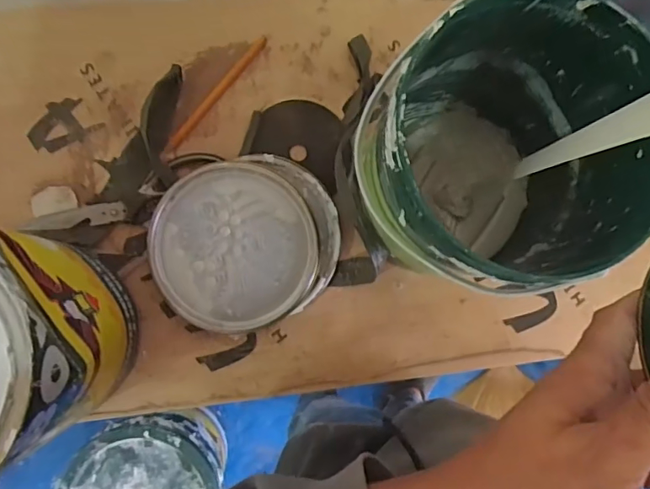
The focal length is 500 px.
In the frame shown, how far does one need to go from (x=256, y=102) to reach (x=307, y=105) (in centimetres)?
5.0

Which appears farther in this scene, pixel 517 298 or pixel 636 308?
pixel 517 298

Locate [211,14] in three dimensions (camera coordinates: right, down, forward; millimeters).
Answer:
(-110, -224, 487)

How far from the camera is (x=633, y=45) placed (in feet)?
0.979

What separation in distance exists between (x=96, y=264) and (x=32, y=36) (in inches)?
9.03

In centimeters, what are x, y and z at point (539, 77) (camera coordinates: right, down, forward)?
(16.2, -12.6, 37.8)

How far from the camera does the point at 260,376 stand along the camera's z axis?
1.553 feet

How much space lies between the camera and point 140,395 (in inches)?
18.16

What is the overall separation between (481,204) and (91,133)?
372 mm

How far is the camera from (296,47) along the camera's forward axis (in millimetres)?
492

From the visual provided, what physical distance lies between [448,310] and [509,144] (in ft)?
0.555

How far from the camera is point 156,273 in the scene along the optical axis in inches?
17.86

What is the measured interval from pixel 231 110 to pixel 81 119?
14.1cm

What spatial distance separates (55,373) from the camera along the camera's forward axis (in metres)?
0.289

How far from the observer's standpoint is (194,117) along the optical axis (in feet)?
1.581

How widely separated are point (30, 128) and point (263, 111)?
0.220 meters

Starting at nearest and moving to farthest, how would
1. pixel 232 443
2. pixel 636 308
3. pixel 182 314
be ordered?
pixel 636 308
pixel 182 314
pixel 232 443

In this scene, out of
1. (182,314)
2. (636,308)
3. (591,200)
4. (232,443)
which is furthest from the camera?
(232,443)

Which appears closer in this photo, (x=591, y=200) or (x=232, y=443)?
(x=591, y=200)

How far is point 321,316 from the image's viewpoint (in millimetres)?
479

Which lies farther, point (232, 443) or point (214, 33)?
point (232, 443)

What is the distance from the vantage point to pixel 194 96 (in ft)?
1.580

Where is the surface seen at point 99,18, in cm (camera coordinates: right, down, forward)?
(-21.5, -21.5, 47.7)
